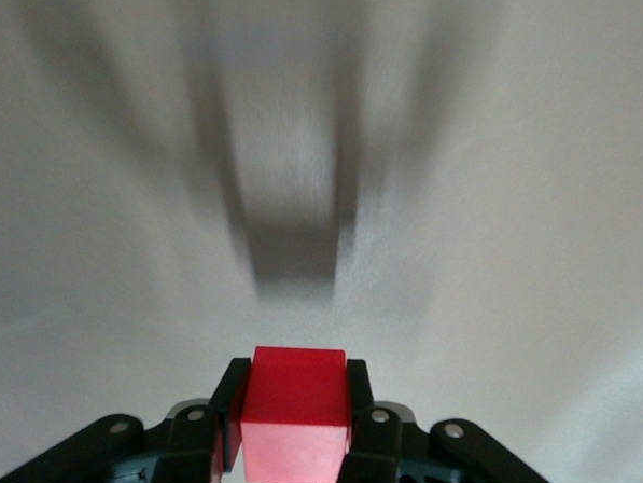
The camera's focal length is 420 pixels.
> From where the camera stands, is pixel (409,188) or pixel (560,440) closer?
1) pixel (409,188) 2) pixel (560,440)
1
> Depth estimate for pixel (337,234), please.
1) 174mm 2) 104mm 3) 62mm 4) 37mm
1
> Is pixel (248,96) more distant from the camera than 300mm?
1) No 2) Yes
1
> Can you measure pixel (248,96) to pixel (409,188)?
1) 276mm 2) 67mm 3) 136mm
2
